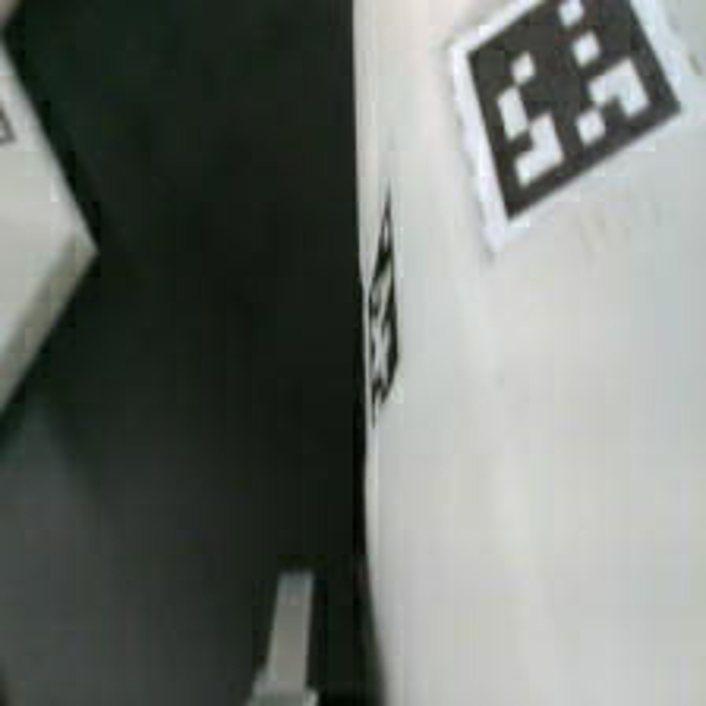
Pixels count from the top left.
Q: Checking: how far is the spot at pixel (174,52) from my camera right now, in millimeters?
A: approximately 180 mm
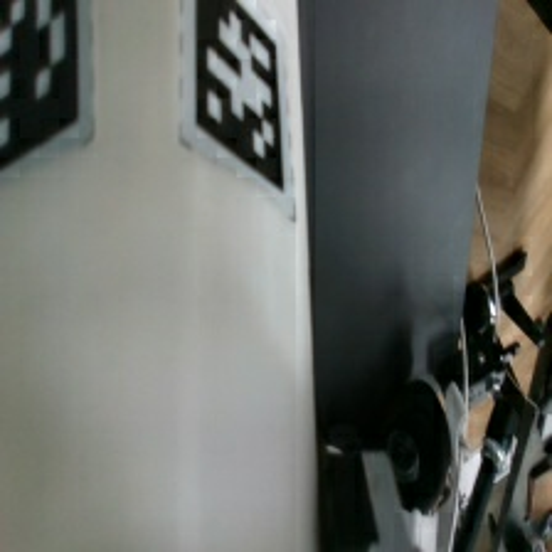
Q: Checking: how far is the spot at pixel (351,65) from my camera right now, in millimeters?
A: approximately 302 mm
